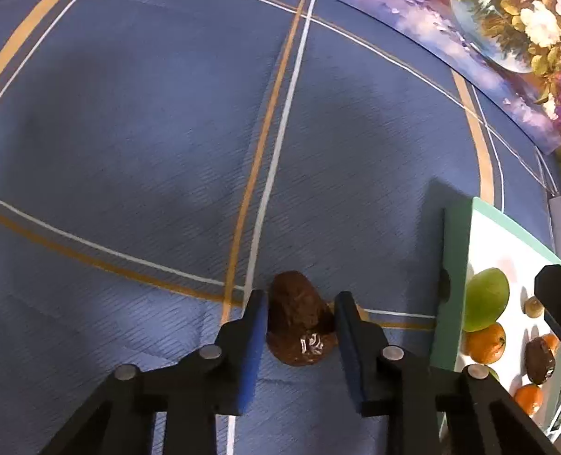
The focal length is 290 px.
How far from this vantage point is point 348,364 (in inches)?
3.31

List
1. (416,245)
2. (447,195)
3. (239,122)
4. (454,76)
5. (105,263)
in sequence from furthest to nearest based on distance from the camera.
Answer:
(454,76)
(447,195)
(416,245)
(239,122)
(105,263)

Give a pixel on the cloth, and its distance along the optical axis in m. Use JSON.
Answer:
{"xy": [117, 119], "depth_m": 0.134}

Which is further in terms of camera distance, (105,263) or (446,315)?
(446,315)

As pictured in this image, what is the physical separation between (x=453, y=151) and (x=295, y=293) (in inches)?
7.97

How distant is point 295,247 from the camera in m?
0.15

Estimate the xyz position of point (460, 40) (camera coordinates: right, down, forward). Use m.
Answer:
(0.211, -0.224, 0.235)

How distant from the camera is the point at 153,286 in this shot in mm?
126

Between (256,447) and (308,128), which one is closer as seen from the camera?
(256,447)

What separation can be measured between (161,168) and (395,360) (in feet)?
0.45

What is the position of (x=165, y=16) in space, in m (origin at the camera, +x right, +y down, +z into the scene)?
(-0.088, -0.155, 0.157)

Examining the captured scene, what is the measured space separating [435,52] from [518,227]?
225mm

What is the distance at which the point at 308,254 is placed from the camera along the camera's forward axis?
0.16m

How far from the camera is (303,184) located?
0.16 metres

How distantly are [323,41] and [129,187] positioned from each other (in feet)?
0.61

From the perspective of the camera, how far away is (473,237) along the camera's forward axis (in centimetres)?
20.6

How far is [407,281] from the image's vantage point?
0.572 feet

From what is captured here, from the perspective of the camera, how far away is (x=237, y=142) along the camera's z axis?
0.15 meters
